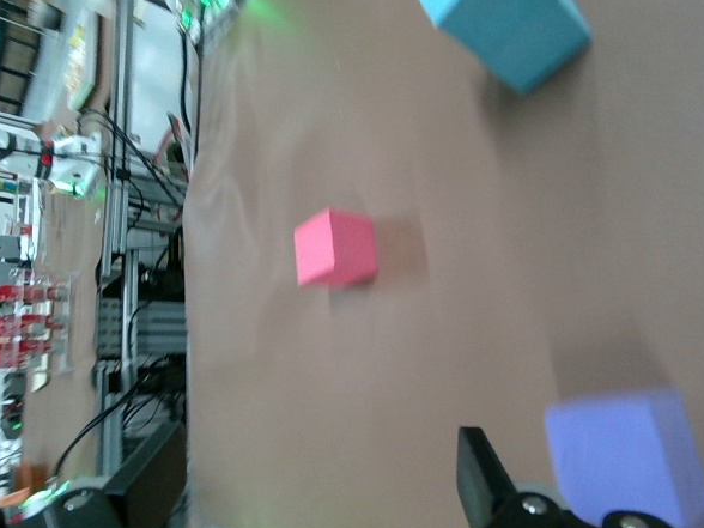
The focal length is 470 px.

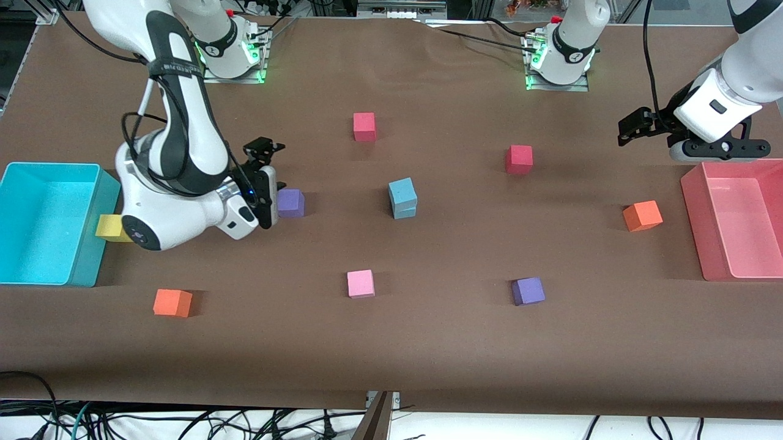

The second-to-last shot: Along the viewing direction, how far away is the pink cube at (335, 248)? Its depth is about 446 millimeters.
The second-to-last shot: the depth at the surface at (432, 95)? Looks like 449 millimeters.
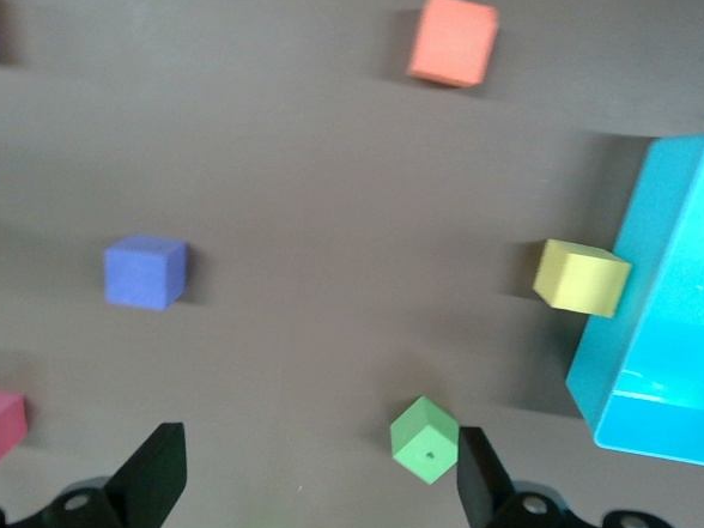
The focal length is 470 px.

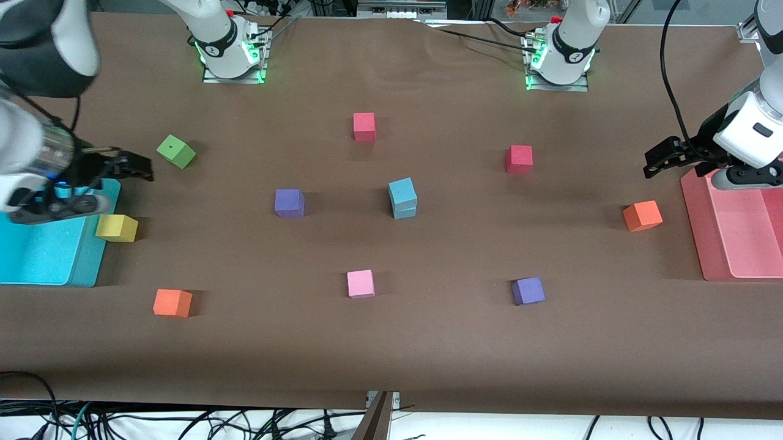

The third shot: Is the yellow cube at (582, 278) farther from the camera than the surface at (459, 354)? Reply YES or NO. NO
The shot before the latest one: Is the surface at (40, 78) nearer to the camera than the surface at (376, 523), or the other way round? The surface at (40, 78), I think.
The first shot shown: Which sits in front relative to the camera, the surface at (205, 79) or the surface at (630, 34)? I'd say the surface at (630, 34).
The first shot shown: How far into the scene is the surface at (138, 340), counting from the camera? About 1373 millimeters.
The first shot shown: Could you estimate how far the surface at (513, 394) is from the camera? I'd estimate 353 millimeters.
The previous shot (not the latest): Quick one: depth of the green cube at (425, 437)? It's 522 millimeters away.
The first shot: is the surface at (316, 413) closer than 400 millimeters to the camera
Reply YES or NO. NO
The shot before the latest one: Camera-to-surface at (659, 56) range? Depth: 453 millimeters.
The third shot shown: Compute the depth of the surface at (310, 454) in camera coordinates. Approximately 605 millimeters.
